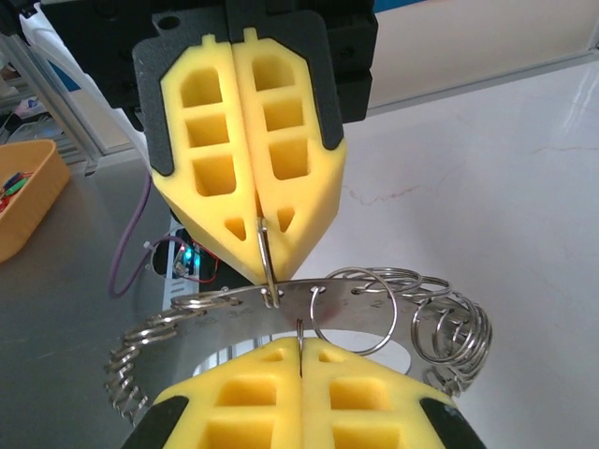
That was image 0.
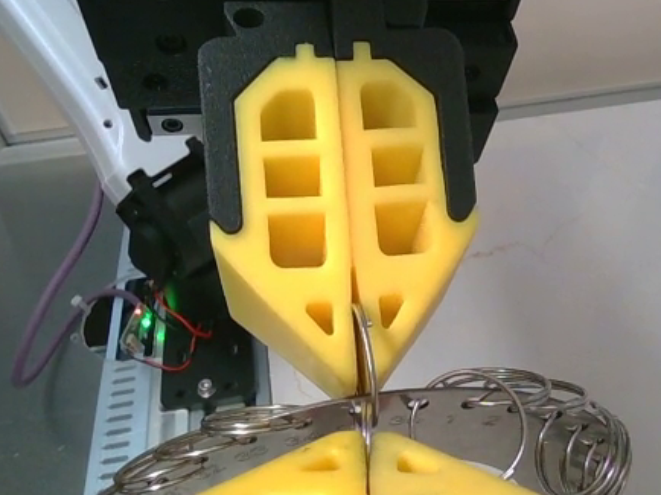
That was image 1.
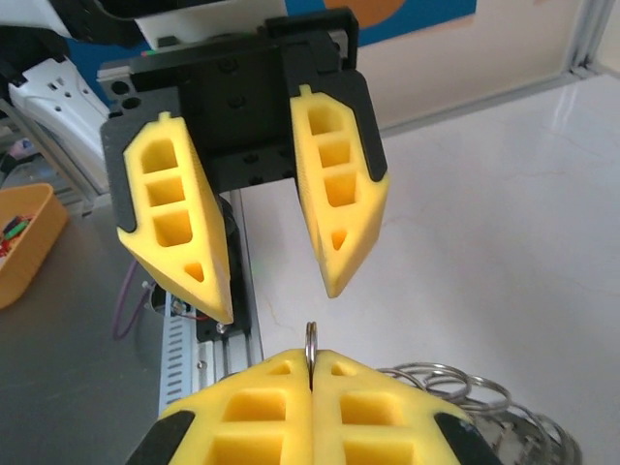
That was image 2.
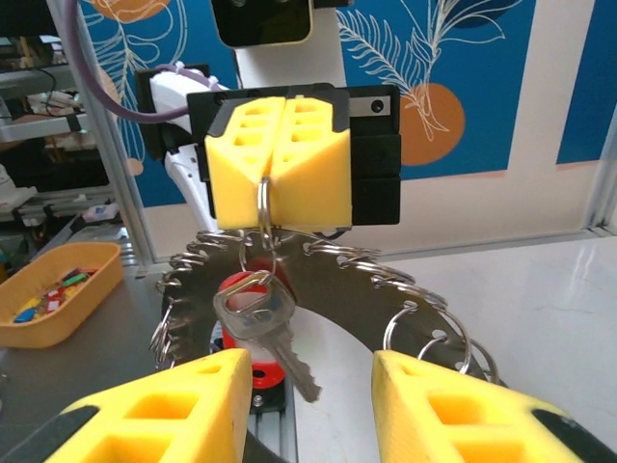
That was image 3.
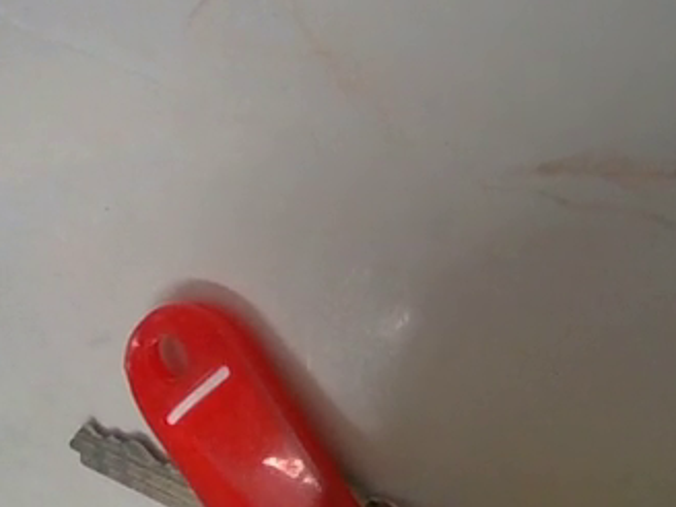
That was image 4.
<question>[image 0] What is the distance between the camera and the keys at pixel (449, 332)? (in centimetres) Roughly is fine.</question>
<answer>12</answer>
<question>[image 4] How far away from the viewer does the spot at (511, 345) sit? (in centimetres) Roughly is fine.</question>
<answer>8</answer>
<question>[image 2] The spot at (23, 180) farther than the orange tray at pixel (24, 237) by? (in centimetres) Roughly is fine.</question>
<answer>24</answer>
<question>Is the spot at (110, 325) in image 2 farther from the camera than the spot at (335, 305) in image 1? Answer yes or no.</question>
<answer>yes</answer>
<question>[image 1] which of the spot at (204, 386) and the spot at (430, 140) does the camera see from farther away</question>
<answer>spot at (204, 386)</answer>
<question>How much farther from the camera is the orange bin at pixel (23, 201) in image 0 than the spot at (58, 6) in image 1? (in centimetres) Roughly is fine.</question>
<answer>17</answer>
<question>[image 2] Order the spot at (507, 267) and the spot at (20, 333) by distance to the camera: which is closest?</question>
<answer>spot at (507, 267)</answer>
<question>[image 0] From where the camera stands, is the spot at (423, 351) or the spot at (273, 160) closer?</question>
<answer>spot at (273, 160)</answer>
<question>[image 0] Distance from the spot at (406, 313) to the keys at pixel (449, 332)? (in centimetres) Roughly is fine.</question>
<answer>2</answer>
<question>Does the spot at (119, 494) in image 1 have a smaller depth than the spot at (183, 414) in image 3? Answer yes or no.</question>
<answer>no</answer>
